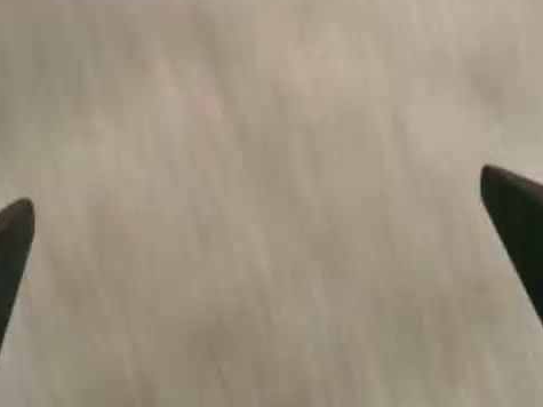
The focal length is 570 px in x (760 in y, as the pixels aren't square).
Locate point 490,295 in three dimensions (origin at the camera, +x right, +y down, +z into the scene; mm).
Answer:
(111, 35, 306)

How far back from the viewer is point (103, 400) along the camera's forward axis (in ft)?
0.809

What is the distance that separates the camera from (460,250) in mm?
317

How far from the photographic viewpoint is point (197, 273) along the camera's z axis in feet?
0.931

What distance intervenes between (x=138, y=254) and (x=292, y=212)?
3.33 inches

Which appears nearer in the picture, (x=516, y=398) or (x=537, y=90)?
(x=516, y=398)

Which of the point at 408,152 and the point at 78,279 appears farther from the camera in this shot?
the point at 408,152

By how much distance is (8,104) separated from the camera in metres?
0.316

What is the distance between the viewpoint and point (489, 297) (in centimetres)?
30.6

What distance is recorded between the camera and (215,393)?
256 millimetres

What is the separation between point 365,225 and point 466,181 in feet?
0.234

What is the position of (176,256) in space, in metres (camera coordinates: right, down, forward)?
(-0.049, 0.020, 0.287)

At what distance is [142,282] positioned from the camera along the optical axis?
277mm

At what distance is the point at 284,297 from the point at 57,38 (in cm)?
19.4

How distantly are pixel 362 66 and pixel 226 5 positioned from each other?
0.099 meters

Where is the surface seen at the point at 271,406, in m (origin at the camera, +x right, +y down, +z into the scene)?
(-0.001, 0.067, 0.258)

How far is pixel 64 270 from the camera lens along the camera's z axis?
0.892 ft

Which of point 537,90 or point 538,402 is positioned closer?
point 538,402

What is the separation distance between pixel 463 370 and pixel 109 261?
17.5cm

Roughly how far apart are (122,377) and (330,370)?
3.74 inches

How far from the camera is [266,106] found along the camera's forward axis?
0.347 meters
